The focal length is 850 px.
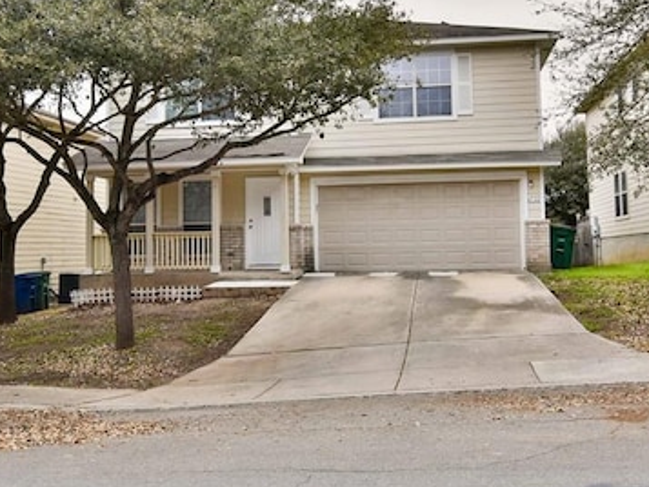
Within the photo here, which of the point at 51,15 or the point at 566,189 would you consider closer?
the point at 51,15

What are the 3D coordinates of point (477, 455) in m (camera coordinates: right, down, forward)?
(1.21, 1.67, 6.82)

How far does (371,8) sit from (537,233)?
8.16 meters

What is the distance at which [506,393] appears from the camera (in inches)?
369

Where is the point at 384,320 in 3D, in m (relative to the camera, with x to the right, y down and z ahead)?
(1.01, 1.29, 14.31)

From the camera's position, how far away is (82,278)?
64.3 ft

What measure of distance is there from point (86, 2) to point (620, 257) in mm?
19982

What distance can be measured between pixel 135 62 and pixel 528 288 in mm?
9335

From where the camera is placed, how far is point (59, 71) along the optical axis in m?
10.0

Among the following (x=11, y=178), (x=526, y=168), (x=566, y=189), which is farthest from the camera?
(x=566, y=189)

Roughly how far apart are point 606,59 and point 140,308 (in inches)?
408

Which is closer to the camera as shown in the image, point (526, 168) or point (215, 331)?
point (215, 331)

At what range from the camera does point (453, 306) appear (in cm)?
1504

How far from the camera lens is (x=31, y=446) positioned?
8137 millimetres

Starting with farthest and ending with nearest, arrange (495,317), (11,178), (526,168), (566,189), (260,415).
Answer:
(566,189) → (11,178) → (526,168) → (495,317) → (260,415)

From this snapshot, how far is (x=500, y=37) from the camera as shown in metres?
19.6

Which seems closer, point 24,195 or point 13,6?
point 13,6

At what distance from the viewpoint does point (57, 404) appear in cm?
1050

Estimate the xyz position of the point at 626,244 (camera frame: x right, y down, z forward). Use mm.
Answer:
(9121, 17, 25700)

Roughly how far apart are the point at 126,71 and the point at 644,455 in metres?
7.50

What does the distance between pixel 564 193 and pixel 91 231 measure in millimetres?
23017

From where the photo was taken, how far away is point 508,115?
1996 centimetres

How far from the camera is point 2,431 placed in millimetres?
8973
